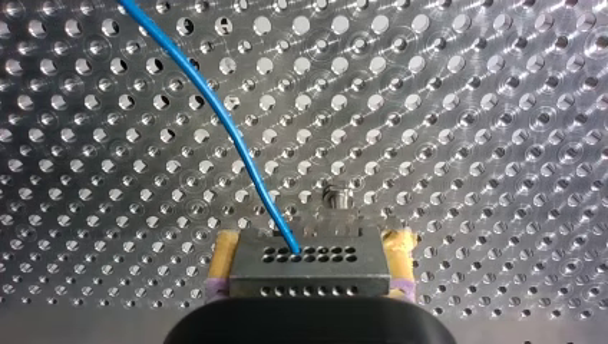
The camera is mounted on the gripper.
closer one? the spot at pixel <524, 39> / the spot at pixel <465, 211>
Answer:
spot at pixel <524, 39>
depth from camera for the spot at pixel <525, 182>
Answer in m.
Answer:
0.279
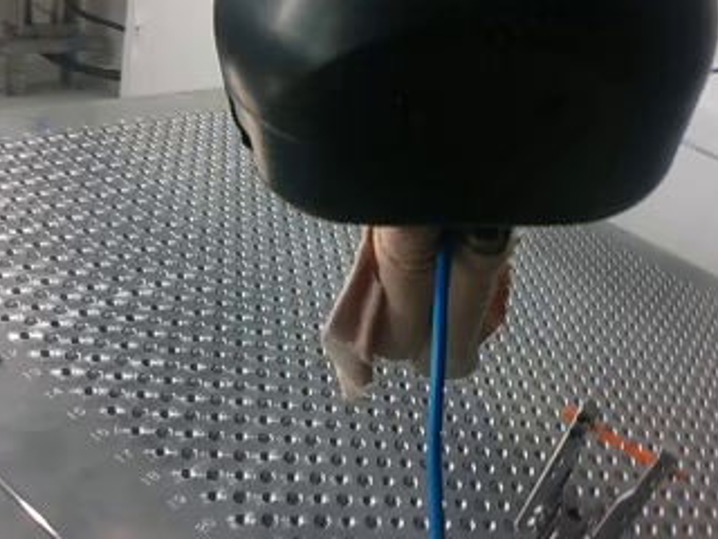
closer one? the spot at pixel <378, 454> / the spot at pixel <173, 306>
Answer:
spot at pixel <378, 454>
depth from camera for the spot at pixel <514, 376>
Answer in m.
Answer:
0.516
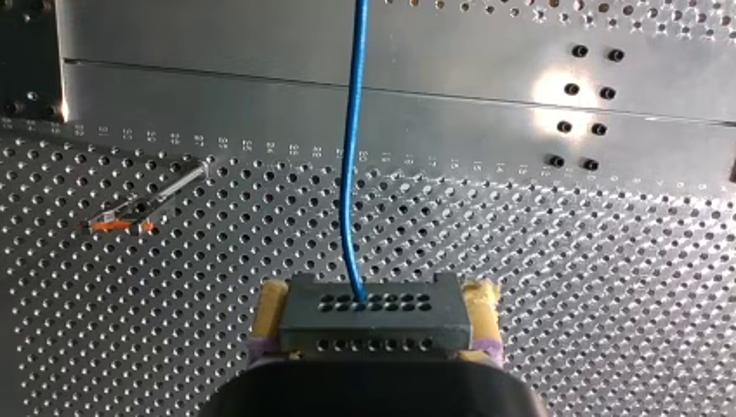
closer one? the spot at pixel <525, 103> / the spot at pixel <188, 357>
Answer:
spot at pixel <525, 103>
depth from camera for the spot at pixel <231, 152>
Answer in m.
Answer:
0.447
